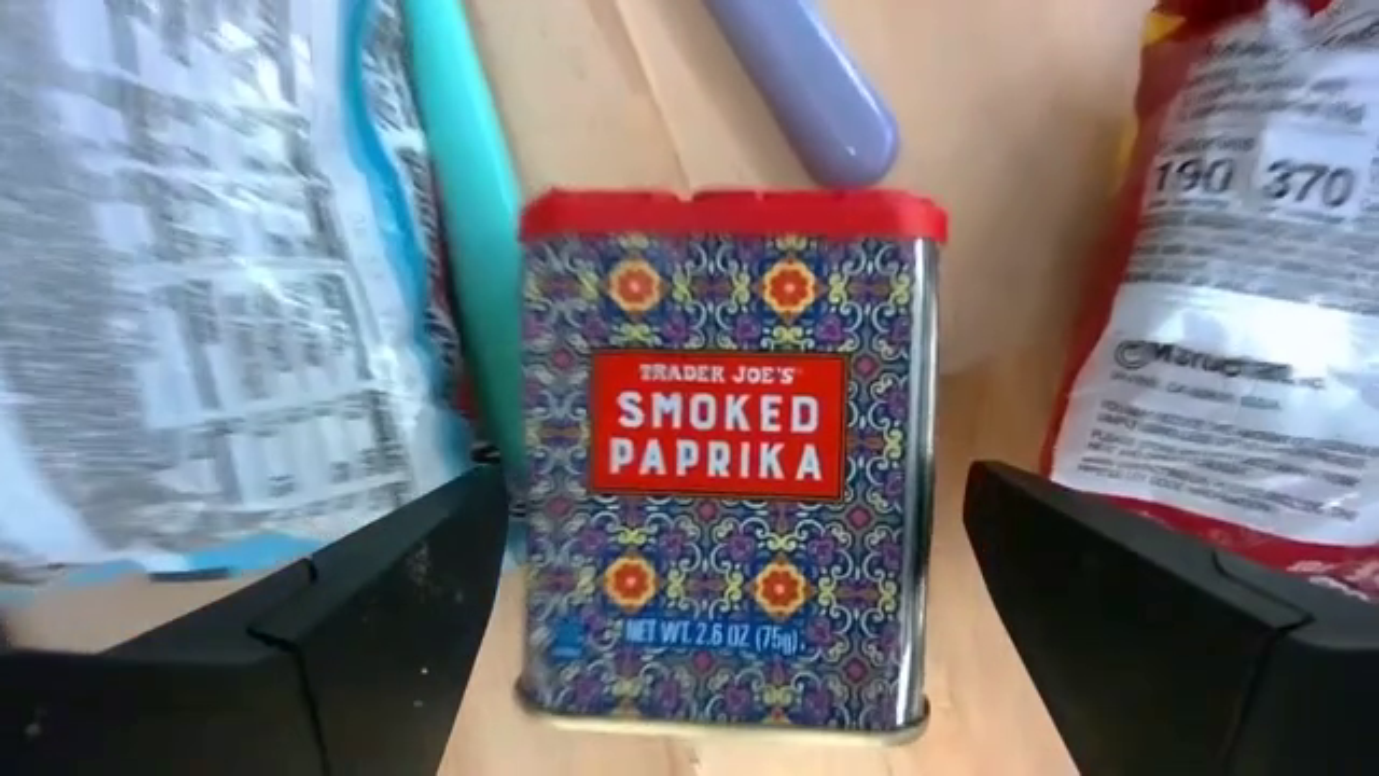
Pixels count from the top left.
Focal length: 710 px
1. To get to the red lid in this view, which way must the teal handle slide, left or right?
right
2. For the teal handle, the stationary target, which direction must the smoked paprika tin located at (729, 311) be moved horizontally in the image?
left
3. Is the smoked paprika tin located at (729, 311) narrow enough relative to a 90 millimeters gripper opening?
yes
